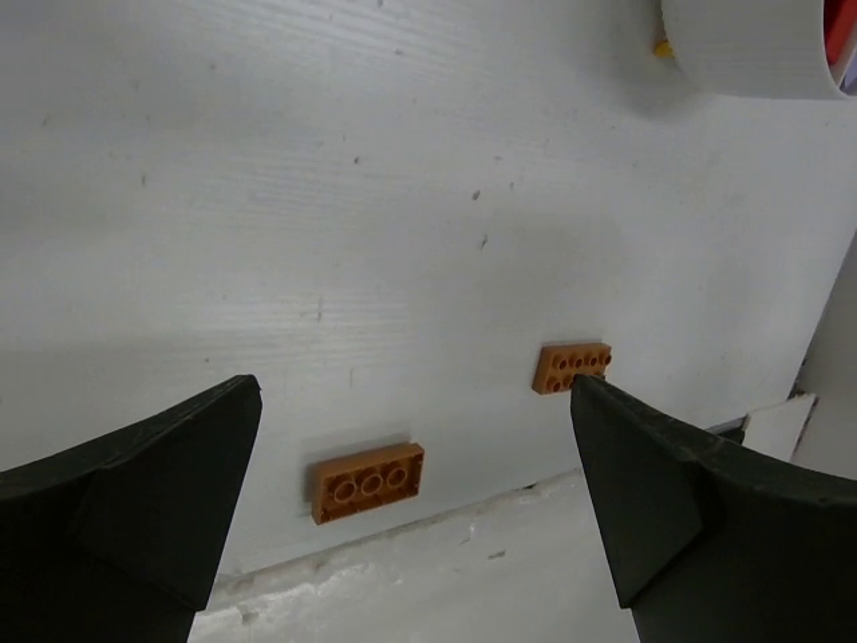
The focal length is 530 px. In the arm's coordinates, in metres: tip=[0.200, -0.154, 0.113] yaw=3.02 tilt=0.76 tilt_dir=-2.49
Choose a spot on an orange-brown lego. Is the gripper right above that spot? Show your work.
Orange-brown lego: pixel (358, 482)
Where the gripper would land: (281, 291)
Offset right in the picture ≈ 0.027 m
Offset up in the picture ≈ -0.113 m
Picture right, in the arm's axes = (cos(yaw), sin(yaw)) = (cos(3.02), sin(3.02)) = (-0.993, 0.121)
Picture up, in the arm's axes = (-sin(yaw), cos(yaw)) = (-0.121, -0.993)
Move = offset right × picture right + offset up × picture up = 0.027 × (-0.993, 0.121) + (-0.113) × (-0.121, -0.993) = (-0.013, 0.115) m
New position = tip + move = (0.200, -0.154) + (-0.013, 0.115) = (0.187, -0.039) m
Distance to move = √((-0.013)² + 0.115²) = 0.116 m
Lined up (within 0.02 m)? 0.116 ≥ 0.02, so no
